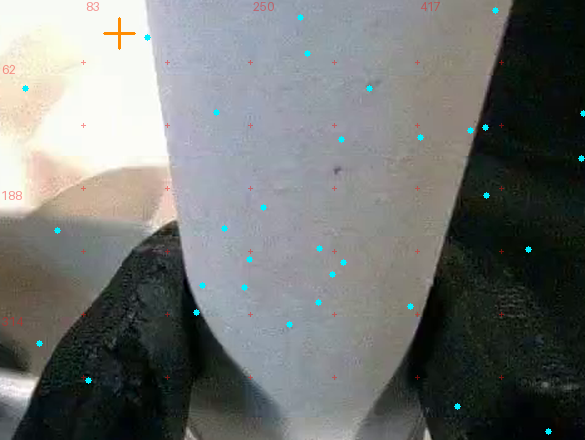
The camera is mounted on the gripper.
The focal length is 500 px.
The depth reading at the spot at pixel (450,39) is 56mm.
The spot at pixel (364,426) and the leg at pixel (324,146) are 58mm apart.
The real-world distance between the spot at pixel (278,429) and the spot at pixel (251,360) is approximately 17mm.
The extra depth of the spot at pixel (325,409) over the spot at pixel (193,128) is 24mm.
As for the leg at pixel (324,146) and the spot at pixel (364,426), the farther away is the spot at pixel (364,426).
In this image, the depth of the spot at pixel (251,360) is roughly 82mm.
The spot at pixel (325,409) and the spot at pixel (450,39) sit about 63mm from each other.
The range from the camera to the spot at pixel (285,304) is 74mm.
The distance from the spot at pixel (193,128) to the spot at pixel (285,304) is 29mm.
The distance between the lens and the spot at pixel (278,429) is 91mm.
